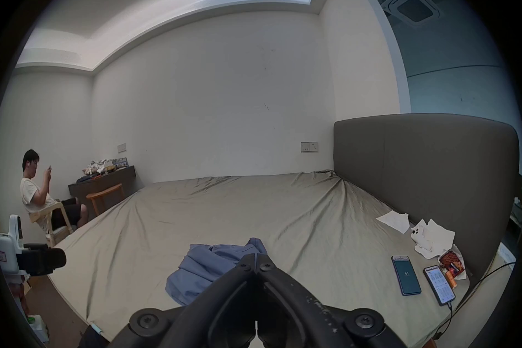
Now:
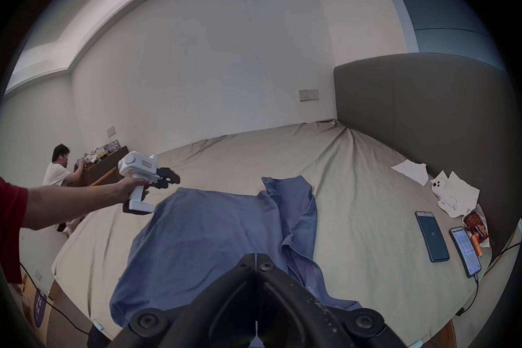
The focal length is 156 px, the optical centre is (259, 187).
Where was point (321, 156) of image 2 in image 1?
[315, 207]
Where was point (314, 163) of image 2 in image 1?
[308, 214]
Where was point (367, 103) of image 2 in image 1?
[361, 159]
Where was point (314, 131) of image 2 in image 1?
[311, 182]
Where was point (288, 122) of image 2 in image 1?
[288, 171]
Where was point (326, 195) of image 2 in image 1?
[315, 243]
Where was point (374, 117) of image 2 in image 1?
[366, 172]
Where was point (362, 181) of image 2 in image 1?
[348, 232]
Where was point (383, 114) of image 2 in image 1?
[373, 169]
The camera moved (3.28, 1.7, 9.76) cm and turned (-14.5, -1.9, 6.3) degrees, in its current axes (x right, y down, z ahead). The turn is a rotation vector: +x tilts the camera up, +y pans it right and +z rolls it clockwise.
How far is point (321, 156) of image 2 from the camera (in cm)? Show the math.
In image 1: (315, 207)
Lens distortion: small
Without the rotation = (315, 207) rotated by (14.5, 1.9, -6.3) degrees = (321, 161)
Disparity in y = 161 - 156 = 5 px, too small to triangulate
Depth by eye: about 66.5 cm
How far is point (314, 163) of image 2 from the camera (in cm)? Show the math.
In image 1: (308, 214)
Lens distortion: small
Without the rotation = (308, 214) rotated by (14.5, 1.9, -6.3) degrees = (314, 169)
Disparity in y = 169 - 163 = 6 px, too small to triangulate
Depth by eye: about 62.2 cm
